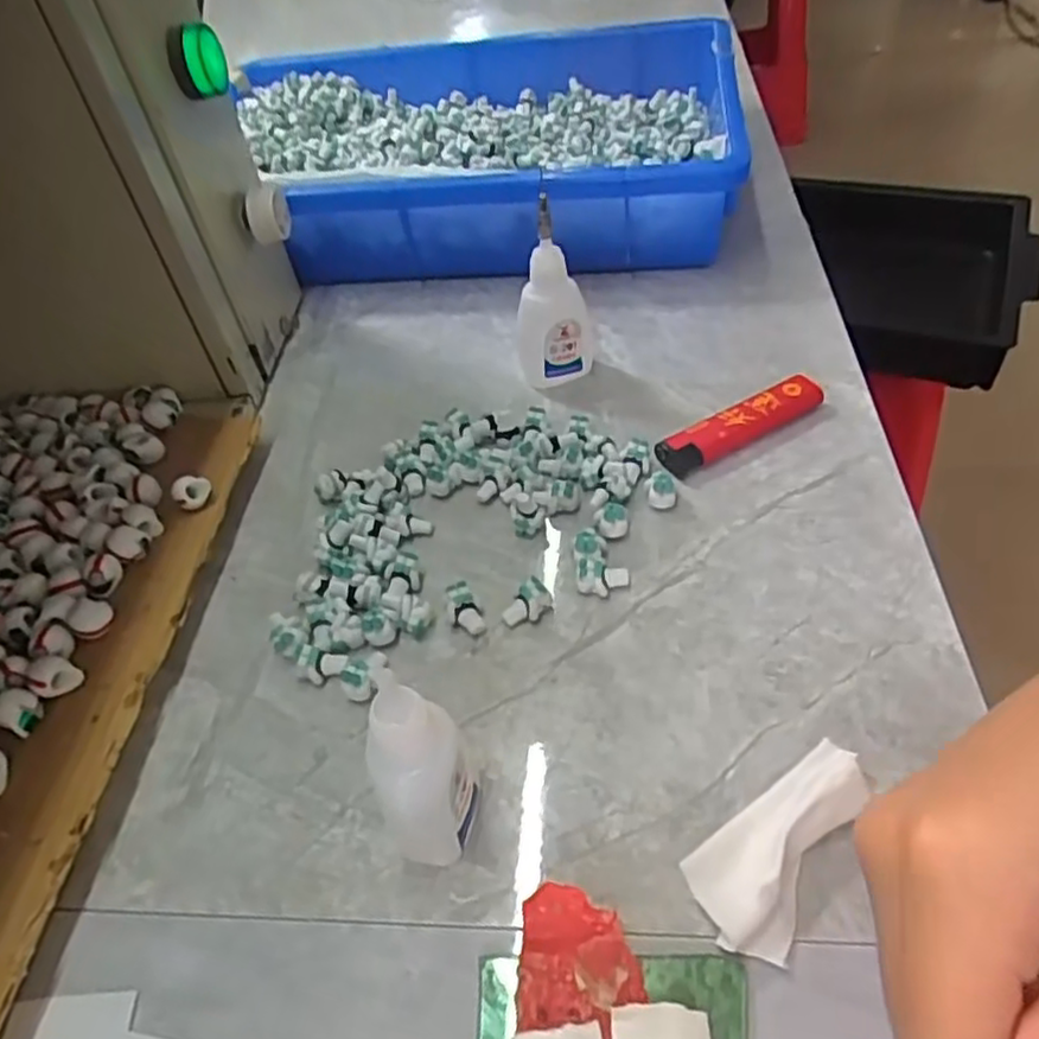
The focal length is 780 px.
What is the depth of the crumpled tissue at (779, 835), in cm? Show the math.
Edge pixels: (826, 738), (722, 948)
Physical span: about 6.4 cm
Span in pixels = sqrt((826 - 722)^2 + (948 - 738)^2) = 234 px
Depth = focal length * physical span / span in pixels = 780 * 6.4 / 234 = 21.3 cm
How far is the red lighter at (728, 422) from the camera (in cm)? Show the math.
Edge pixels: (661, 465), (818, 385)
Physical span: about 7.6 cm
Span in pixels = sqrt((818 - 661)^2 + (465 - 385)^2) = 176 px
Depth = focal length * physical span / span in pixels = 780 * 7.6 / 176 = 33.7 cm
